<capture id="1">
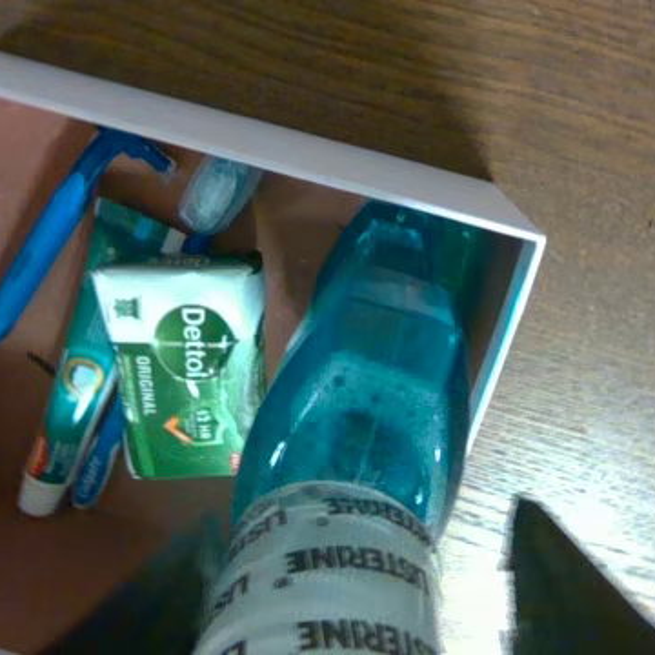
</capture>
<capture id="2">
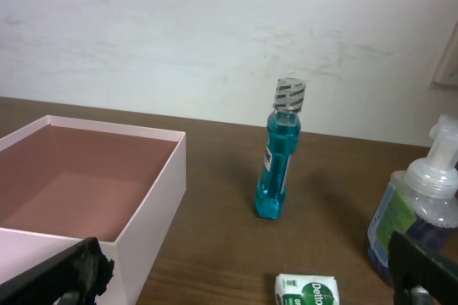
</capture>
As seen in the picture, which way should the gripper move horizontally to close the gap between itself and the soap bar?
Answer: right
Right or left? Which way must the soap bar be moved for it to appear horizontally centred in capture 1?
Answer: right
